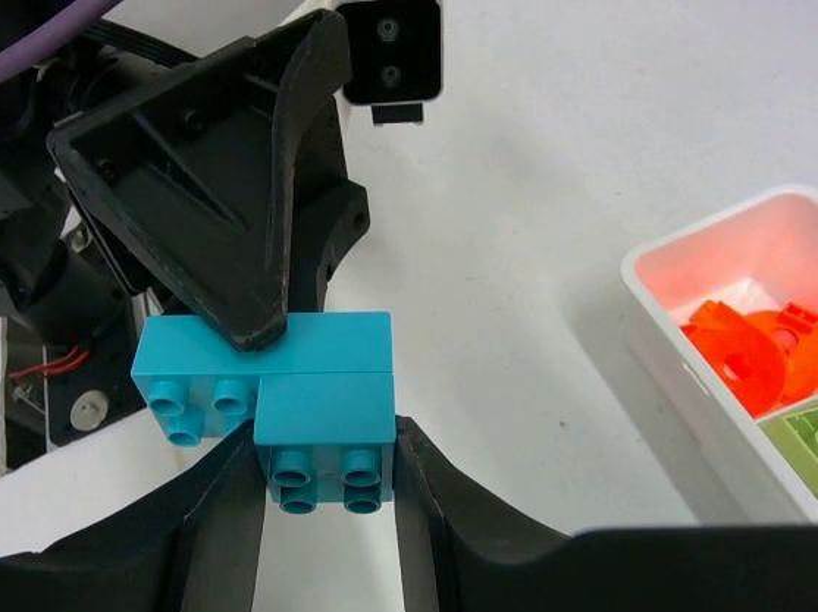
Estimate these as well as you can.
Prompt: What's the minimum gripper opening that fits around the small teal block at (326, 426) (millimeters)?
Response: 30 millimeters.

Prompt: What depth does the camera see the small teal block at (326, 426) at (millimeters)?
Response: 131 millimeters.

